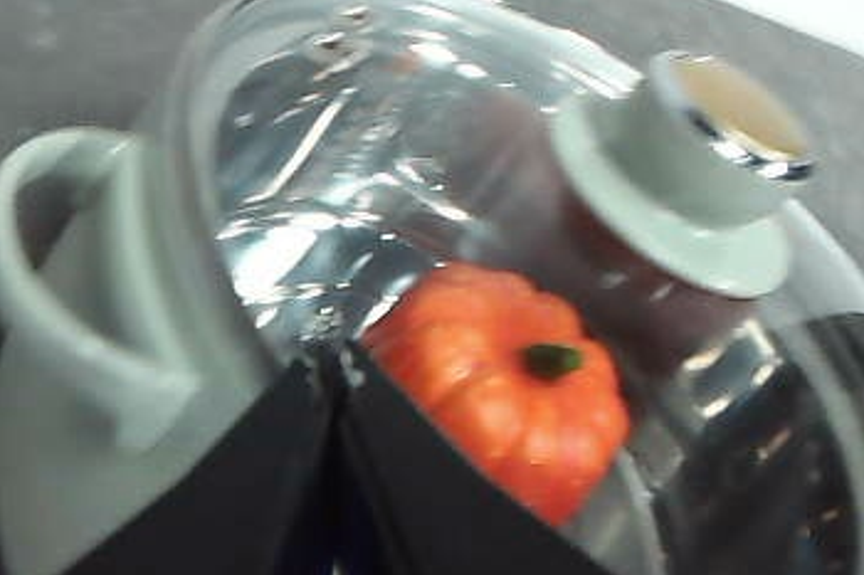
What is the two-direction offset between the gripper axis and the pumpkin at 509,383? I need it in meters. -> Right 0.049 meters, then down 0.095 meters
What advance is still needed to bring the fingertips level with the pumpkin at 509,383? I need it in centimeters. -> 15.0 centimeters
